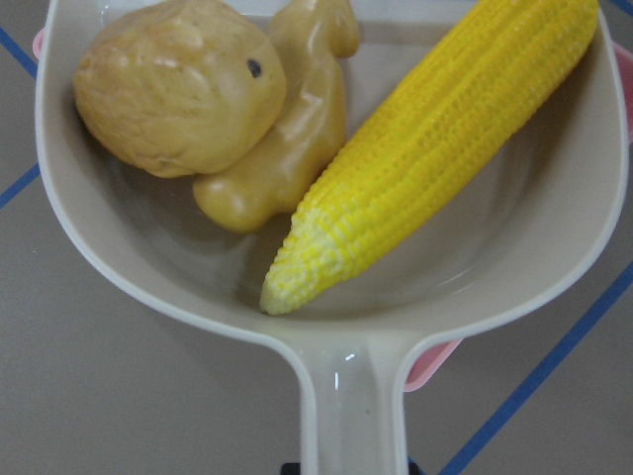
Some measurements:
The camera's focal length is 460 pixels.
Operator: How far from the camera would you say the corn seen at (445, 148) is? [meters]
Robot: 0.164
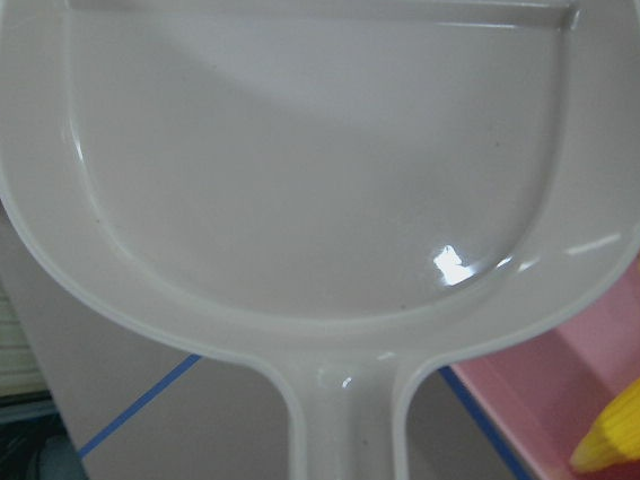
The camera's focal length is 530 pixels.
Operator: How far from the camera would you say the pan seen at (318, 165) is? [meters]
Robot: 0.181
